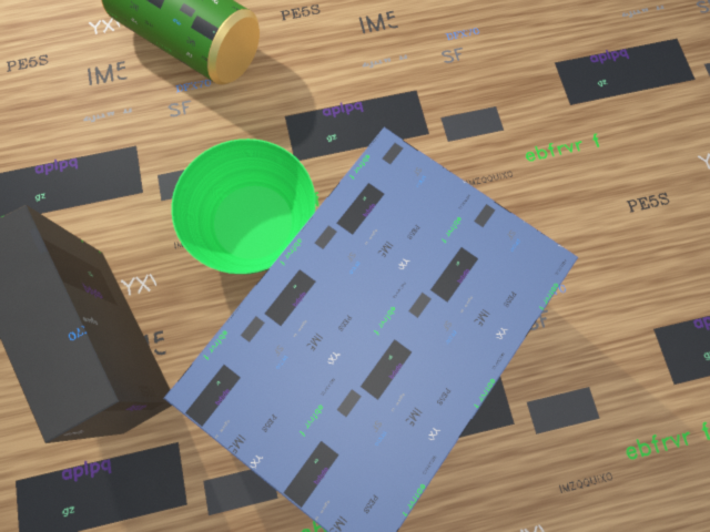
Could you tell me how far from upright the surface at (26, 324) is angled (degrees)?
90
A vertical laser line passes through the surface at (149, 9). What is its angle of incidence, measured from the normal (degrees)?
41
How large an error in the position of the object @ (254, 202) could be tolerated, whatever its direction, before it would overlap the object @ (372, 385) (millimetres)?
7
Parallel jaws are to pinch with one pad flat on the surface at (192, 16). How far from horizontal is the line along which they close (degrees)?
72
